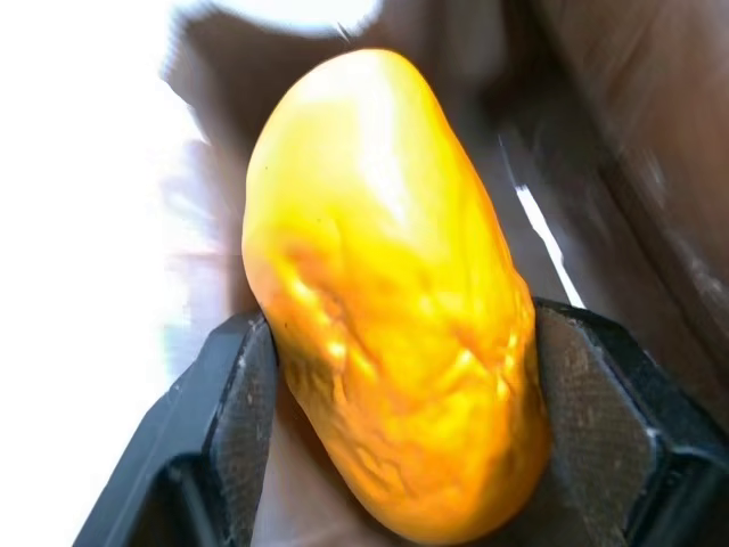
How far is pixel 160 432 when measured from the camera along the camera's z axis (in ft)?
0.204

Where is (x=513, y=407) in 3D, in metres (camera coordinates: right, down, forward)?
(0.027, 0.024, 0.080)

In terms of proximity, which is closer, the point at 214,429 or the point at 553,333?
the point at 214,429

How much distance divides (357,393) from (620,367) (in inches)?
1.65

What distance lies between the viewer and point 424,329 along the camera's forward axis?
0.240 ft

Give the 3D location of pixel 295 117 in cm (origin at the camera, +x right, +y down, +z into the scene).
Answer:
(-1.2, -2.9, 8.2)

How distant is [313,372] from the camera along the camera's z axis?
3.22 inches

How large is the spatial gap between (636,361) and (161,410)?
72 millimetres

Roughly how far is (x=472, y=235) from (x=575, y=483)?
45mm

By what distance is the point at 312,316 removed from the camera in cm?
7.8

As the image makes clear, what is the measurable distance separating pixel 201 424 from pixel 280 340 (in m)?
0.026

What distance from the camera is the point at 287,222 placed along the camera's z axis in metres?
0.078

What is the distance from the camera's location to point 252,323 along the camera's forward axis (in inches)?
3.32

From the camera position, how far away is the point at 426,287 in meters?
0.072

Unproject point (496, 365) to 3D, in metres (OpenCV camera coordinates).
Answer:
(0.024, 0.016, 0.078)

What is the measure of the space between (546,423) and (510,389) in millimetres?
14

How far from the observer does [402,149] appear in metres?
0.075

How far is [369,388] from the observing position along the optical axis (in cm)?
7.7
